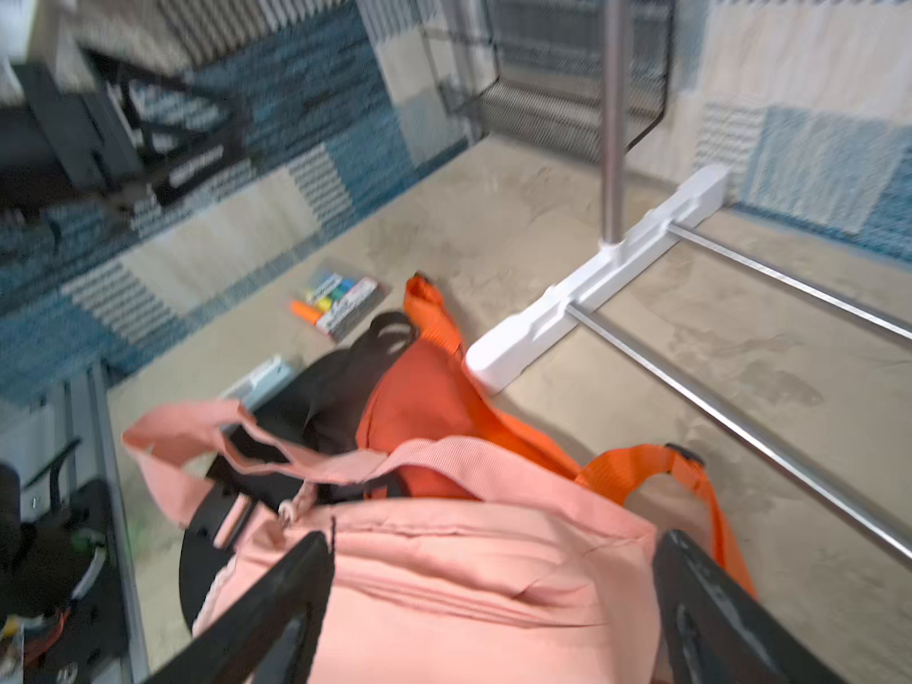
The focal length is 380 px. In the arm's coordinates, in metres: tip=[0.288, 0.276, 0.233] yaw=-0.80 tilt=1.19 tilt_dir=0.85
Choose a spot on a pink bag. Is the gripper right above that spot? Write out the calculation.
Pink bag: at (503, 587)
Going straight down, the gripper lands at: (541, 627)
Offset right in the picture ≈ -0.020 m
Offset up in the picture ≈ 0.017 m
Picture right, in the arm's axes = (cos(yaw), sin(yaw)) = (cos(-0.80), sin(-0.80)) = (0.697, -0.717)
Picture up, in the arm's axes = (-sin(yaw), cos(yaw)) = (0.717, 0.697)
Move = offset right × picture right + offset up × picture up = -0.020 × (0.697, -0.717) + 0.017 × (0.717, 0.697) = (-0.002, 0.026) m
New position = tip + move = (0.288, 0.276) + (-0.002, 0.026) = (0.286, 0.302) m
Distance to move = √((-0.002)² + 0.026²) = 0.026 m
Lined up (within 0.02 m)? 0.026 ≥ 0.02, so no
